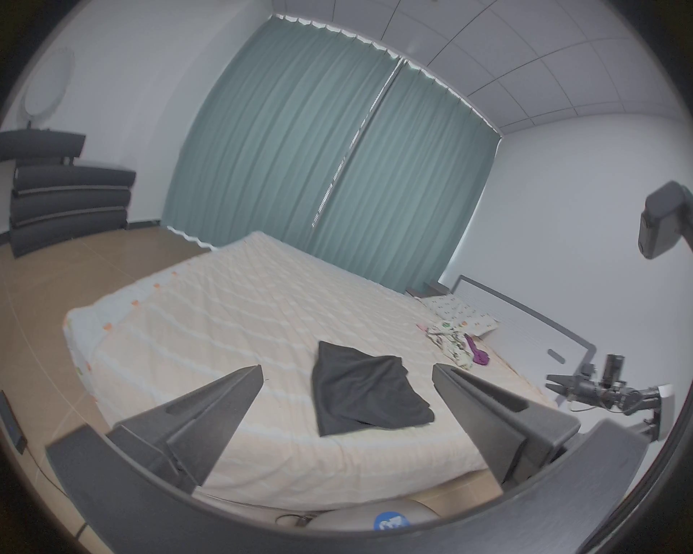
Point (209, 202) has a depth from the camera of 1.58 m.
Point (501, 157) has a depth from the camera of 1.69 m.
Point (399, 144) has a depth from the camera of 1.65 m.
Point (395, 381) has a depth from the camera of 0.45 m.
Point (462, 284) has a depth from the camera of 1.77 m.
